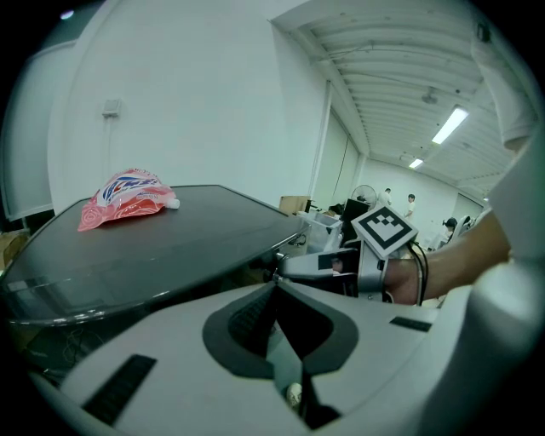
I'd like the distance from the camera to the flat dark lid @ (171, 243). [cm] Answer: 13.8 cm
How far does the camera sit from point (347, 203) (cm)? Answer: 210.6 cm
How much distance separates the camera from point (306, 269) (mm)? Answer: 151 mm
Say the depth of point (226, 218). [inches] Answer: 9.3 in
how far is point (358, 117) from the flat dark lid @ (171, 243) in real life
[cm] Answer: 343.7 cm
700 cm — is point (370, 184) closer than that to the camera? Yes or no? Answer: yes
